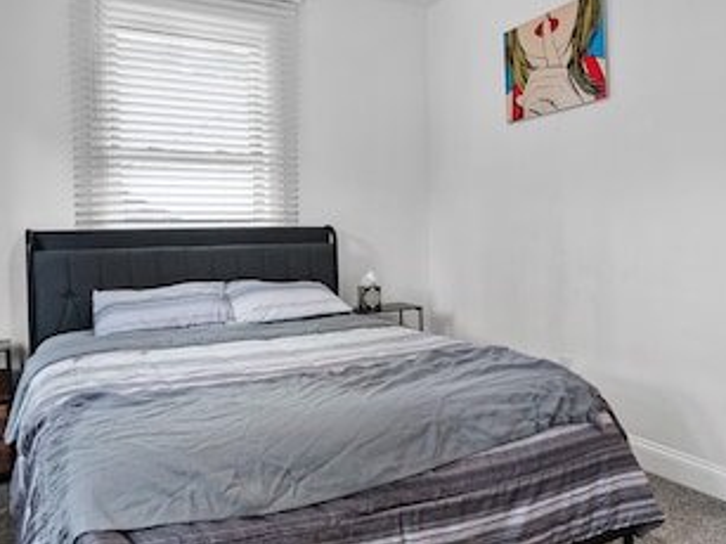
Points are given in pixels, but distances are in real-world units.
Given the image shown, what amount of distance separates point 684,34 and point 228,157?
2540 millimetres

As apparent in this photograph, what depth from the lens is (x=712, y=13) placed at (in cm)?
264

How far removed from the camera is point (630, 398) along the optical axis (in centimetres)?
322

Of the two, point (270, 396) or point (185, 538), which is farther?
point (270, 396)

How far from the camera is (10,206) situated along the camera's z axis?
348 cm

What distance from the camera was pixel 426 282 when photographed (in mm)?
4709

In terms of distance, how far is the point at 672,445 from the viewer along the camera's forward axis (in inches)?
120

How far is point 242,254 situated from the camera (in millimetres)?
3862

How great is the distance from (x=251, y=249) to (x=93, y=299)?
883 mm

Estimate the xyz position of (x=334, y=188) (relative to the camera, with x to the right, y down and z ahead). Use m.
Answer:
(-0.18, -0.56, 4.33)

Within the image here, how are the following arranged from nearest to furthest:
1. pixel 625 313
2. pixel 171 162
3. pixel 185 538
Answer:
pixel 185 538 < pixel 625 313 < pixel 171 162

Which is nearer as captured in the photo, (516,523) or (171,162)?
(516,523)

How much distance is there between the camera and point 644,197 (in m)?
3.04

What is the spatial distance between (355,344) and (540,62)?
6.39 ft

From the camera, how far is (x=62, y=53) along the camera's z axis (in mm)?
3541

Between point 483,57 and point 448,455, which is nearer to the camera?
point 448,455

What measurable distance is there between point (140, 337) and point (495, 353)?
1.58 m

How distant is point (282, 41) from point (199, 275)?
1540 millimetres

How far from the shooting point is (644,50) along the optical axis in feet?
9.70

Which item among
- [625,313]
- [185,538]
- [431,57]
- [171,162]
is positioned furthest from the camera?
[431,57]

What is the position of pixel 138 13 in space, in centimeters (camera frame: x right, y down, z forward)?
(-125, -146, 369)

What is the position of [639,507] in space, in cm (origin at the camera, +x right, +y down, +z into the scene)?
(87, 73, 211)

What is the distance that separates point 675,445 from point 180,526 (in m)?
2.38
